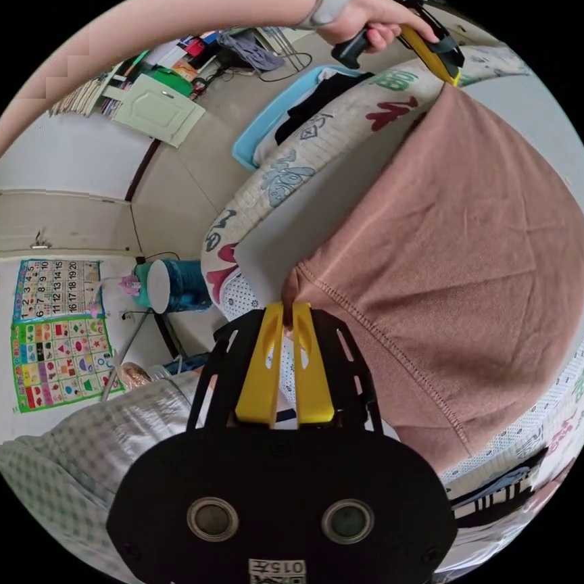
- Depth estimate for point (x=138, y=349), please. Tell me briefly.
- The camera sees point (x=138, y=349) at a depth of 0.807 meters.
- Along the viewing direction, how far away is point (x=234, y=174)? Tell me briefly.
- Seen from the camera, point (x=234, y=174) lies at a depth of 0.861 meters.
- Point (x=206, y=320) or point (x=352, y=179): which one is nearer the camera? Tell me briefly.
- In the depth comparison of point (x=206, y=320) and point (x=352, y=179), the closer one is point (x=352, y=179).
